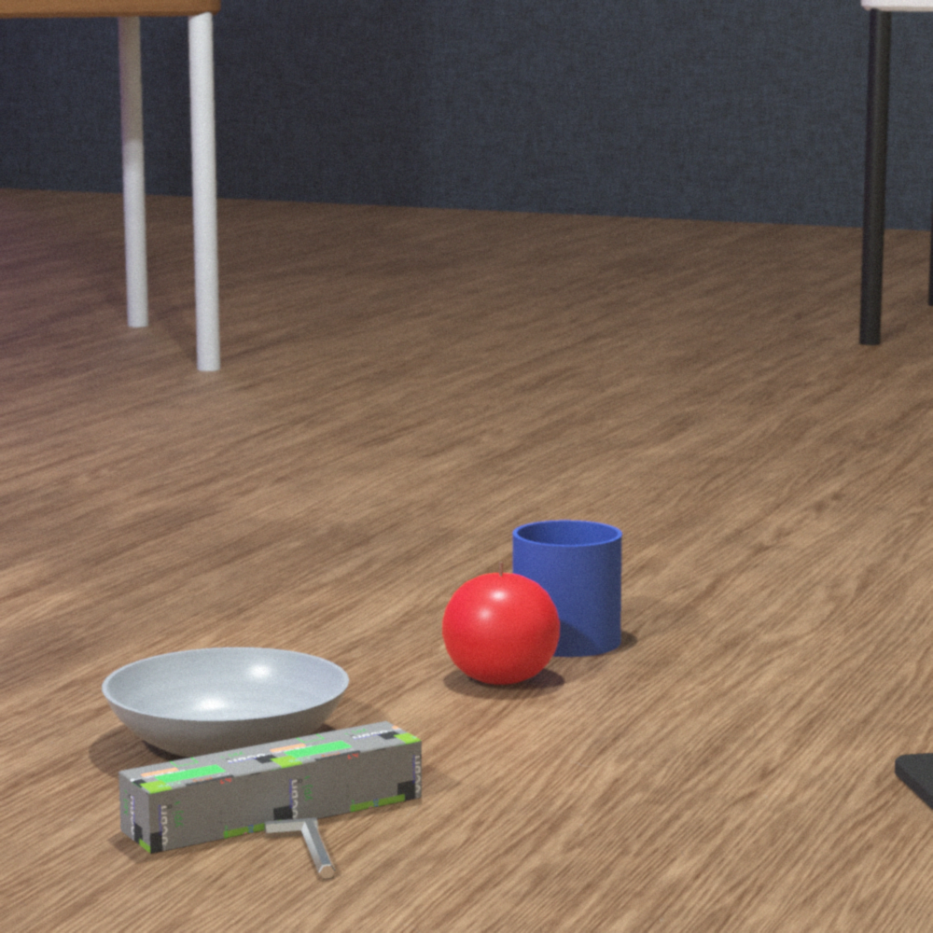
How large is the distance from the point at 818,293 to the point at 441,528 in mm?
1596

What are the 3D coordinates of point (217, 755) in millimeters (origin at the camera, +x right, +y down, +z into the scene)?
(-148, 172, 1430)

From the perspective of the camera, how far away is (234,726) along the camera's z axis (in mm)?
1485

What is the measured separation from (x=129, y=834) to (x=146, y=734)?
12.1 cm

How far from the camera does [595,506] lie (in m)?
2.234

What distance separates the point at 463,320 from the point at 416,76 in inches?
60.35

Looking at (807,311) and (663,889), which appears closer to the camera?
(663,889)

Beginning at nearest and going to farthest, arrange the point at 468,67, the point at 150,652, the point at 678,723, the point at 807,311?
1. the point at 678,723
2. the point at 150,652
3. the point at 807,311
4. the point at 468,67

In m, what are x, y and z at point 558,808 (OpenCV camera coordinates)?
(0.055, 0.206, 1.448)

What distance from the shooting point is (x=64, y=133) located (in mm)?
5137

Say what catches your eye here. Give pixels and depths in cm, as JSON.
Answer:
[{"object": "box", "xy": [269, 786], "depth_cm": 140.8}, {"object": "hex key", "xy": [311, 840], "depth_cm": 137.6}]

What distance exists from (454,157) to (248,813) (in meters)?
3.469

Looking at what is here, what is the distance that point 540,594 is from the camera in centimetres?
167.7

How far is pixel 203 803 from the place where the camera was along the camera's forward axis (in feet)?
4.551

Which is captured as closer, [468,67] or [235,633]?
[235,633]

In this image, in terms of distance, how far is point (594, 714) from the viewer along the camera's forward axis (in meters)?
1.626

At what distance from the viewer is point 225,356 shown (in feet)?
10.031

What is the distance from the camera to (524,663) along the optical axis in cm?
166.3
